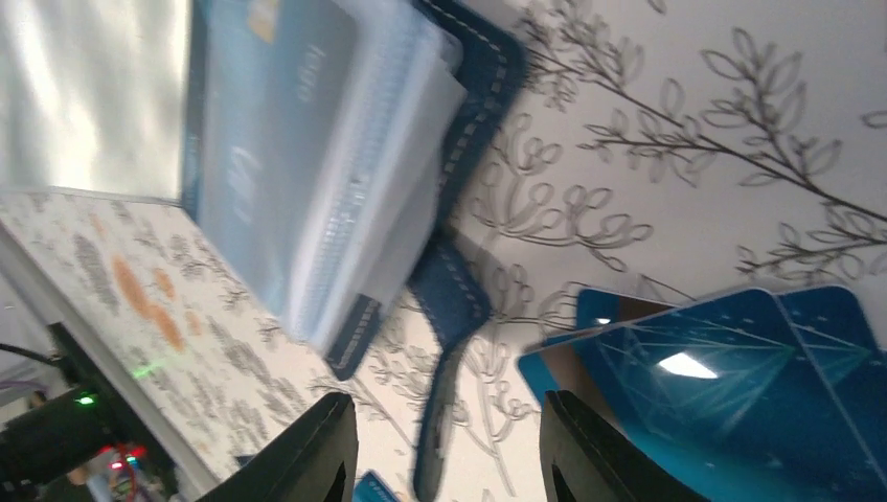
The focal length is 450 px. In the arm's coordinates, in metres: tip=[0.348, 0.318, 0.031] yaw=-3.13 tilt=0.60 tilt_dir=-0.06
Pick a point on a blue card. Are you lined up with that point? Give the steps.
Blue card: at (823, 309)
Where the gripper would land if lowered straight down: (502, 365)
Gap right in the picture: about 0.054 m
Gap up in the picture: about 0.033 m
Picture right, in the arm's axes = (cos(yaw), sin(yaw)) = (cos(-3.13), sin(-3.13)) = (-1.000, -0.012)
Picture up, in the arm's axes = (-sin(yaw), cos(yaw)) = (0.012, -1.000)
Move = gap right * picture right + gap up * picture up = 0.054 * (-1.000, -0.012) + 0.033 * (0.012, -1.000) = (-0.054, -0.034) m
New position = tip + move = (0.348, 0.318) + (-0.054, -0.034) = (0.294, 0.284) m
Length of the move = sqrt((-0.054)^2 + (-0.034)^2) = 0.064 m
Lined up (within 0.02 m)? 0.064 >= 0.02, so no
